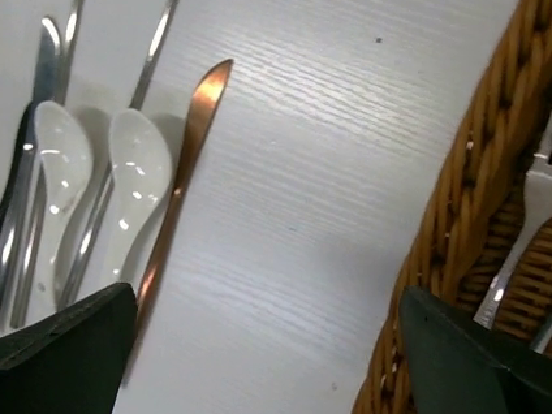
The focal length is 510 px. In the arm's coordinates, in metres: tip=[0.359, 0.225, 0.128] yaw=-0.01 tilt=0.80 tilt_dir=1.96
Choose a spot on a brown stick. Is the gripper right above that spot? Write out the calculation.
Brown stick: at (189, 142)
Spot straight below the gripper: (358, 238)
Error right in the picture ≈ -0.092 m
Error up in the picture ≈ 0.047 m
Picture right, in the arm's axes = (cos(yaw), sin(yaw)) = (cos(-0.01), sin(-0.01)) = (1.000, -0.010)
Picture up, in the arm's axes = (-sin(yaw), cos(yaw)) = (0.010, 1.000)
Move = error right × picture right + error up × picture up = -0.092 × (1.000, -0.010) + 0.047 × (0.010, 1.000) = (-0.092, 0.048) m
New position = tip + move = (0.359, 0.225) + (-0.092, 0.048) = (0.267, 0.273) m
Length of the move = √((-0.092)² + 0.048²) = 0.104 m
Lined up (within 0.02 m)? 0.104 ≥ 0.02, so no
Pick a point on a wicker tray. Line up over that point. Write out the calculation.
Wicker tray: at (469, 220)
Spot straight below the gripper: (358, 238)
Error right in the picture ≈ 0.053 m
Error up in the picture ≈ 0.019 m
Picture right, in the arm's axes = (cos(yaw), sin(yaw)) = (cos(-0.01), sin(-0.01)) = (1.000, -0.010)
Picture up, in the arm's axes = (-sin(yaw), cos(yaw)) = (0.010, 1.000)
Move = error right × picture right + error up × picture up = 0.053 × (1.000, -0.010) + 0.019 × (0.010, 1.000) = (0.053, 0.018) m
New position = tip + move = (0.359, 0.225) + (0.053, 0.018) = (0.412, 0.243) m
Length of the move = √(0.053² + 0.018²) = 0.056 m
Lined up before moving (within 0.02 m)? 0.056 ≥ 0.02, so no
